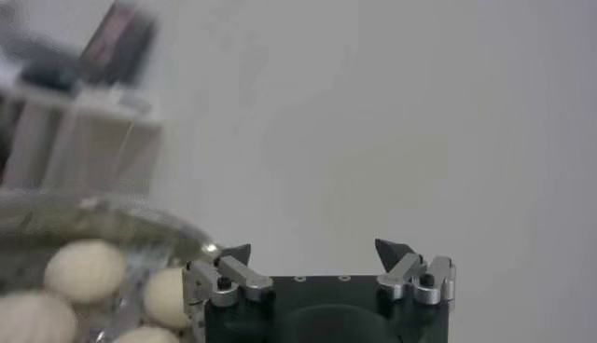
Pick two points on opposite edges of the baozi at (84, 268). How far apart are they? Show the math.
Physical size ≈ 6.8 cm
Edge pixels: (84, 240), (84, 302)
Size in the image = 302 − 240 = 62 px
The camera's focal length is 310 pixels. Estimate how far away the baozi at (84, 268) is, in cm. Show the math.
Depth = focal length × physical size ÷ size in the image = 310 × 6.8 ÷ 62 = 34.0 cm
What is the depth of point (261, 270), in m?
0.614
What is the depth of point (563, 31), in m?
0.386
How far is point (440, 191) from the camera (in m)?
0.440
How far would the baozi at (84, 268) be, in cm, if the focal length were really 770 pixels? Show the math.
Depth = focal length × physical size ÷ size in the image = 770 × 6.8 ÷ 62 = 84.5 cm
